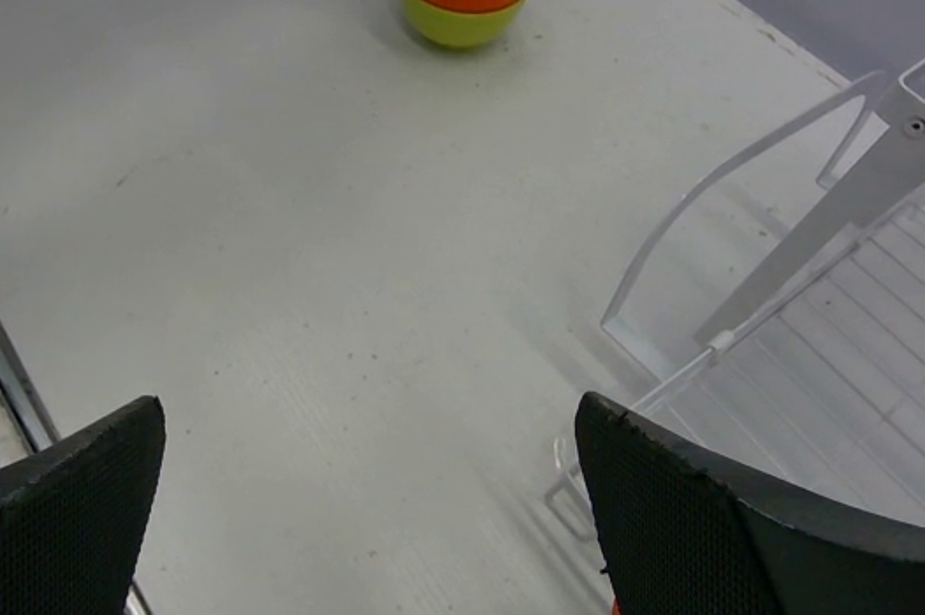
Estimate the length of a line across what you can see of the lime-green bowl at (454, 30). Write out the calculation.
Actual size ≈ 8.6 cm
Edge pixels: (404, 11), (509, 25)
Size in the image = √((509 − 404)² + (25 − 11)²) = 106 px
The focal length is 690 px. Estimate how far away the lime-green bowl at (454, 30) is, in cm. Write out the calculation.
Depth = focal length × actual size ÷ size in the image = 690 × 8.6 ÷ 106 = 56.0 cm
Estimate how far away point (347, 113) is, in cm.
55.2
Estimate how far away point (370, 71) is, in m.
0.578
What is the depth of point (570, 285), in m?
0.483
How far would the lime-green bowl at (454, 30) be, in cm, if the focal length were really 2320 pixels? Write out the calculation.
Depth = focal length × actual size ÷ size in the image = 2320 × 8.6 ÷ 106 = 188.2 cm
